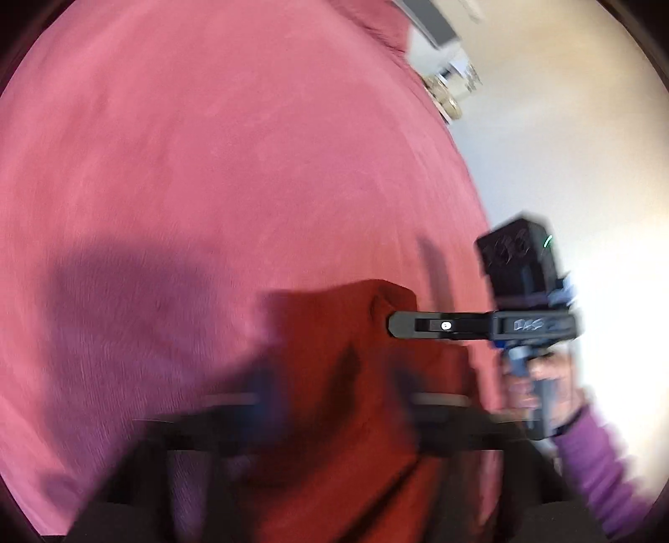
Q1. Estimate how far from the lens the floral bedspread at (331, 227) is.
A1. I can't see the floral bedspread here.

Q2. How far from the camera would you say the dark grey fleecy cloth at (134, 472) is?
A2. The camera can't see the dark grey fleecy cloth from here.

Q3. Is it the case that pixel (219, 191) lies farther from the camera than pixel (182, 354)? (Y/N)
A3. Y

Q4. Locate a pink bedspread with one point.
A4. (200, 166)

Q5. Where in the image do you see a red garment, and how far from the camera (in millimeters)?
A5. (335, 367), 183 millimeters

